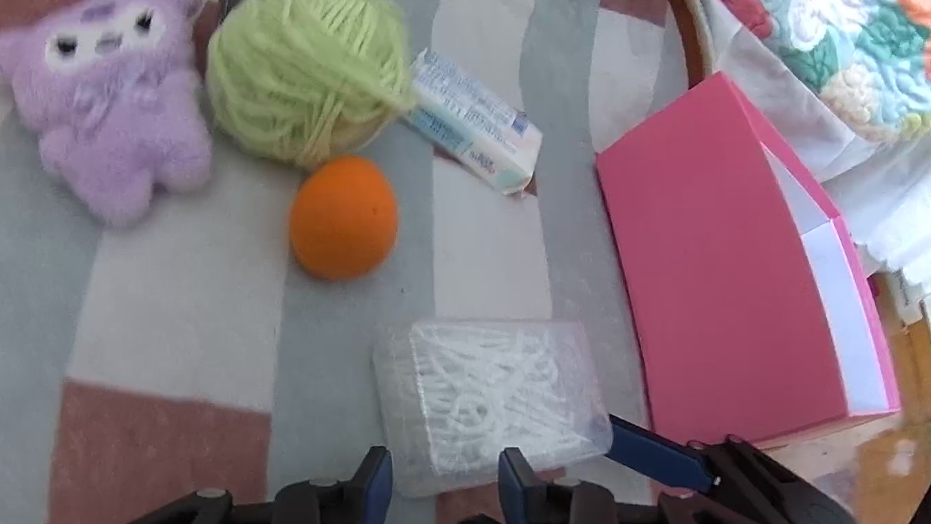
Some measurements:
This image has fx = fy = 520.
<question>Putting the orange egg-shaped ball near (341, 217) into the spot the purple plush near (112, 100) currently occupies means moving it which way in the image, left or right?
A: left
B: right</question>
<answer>A</answer>
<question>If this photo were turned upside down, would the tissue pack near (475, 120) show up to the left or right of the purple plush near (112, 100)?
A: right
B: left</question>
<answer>B</answer>
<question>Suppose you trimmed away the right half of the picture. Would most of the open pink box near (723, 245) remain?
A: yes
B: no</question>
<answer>B</answer>
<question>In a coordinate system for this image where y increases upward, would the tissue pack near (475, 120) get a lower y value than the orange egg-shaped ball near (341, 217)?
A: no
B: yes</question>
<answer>A</answer>
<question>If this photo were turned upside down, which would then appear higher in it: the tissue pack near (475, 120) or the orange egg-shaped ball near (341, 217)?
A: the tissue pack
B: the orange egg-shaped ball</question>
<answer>B</answer>
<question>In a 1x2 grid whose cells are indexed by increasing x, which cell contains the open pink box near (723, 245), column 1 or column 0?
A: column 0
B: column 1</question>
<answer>B</answer>
